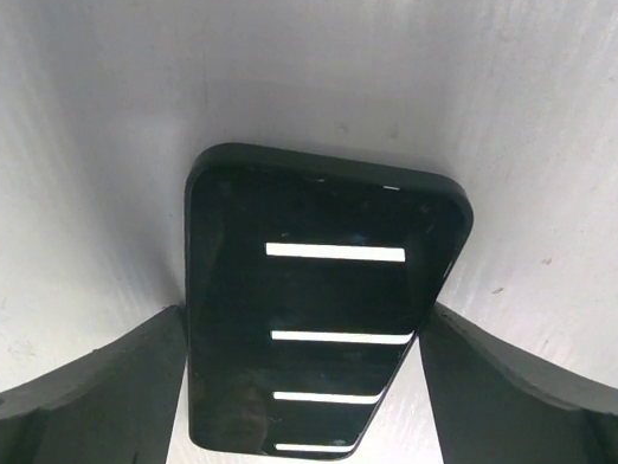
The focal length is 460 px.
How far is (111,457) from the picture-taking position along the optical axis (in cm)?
8.7

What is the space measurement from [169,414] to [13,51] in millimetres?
95

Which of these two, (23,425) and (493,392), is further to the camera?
(493,392)

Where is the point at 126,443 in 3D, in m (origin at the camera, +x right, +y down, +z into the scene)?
(-0.038, 0.044, 0.094)

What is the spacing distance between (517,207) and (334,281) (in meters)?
0.053

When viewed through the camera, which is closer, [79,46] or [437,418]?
[79,46]

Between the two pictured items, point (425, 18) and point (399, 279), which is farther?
point (399, 279)

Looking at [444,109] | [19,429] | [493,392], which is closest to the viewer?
[19,429]

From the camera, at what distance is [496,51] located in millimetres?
100

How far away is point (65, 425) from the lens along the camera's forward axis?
7.1 cm

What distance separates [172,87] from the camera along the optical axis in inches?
4.07

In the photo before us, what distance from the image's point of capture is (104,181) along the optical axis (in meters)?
0.118

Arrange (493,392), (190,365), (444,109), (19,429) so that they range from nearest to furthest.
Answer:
(19,429), (493,392), (444,109), (190,365)

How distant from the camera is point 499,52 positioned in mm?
100

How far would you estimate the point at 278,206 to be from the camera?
0.363 ft

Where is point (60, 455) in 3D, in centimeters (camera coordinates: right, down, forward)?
(-3.9, 3.5, 6.9)

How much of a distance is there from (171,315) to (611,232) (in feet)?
0.418

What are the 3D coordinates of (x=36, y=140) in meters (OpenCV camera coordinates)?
(-0.065, -0.022, 0.111)

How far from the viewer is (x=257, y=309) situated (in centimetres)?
13.2

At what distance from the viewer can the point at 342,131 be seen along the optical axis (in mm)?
111

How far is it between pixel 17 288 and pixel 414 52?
133 millimetres

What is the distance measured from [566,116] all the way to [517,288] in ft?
0.188

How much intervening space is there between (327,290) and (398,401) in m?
0.084
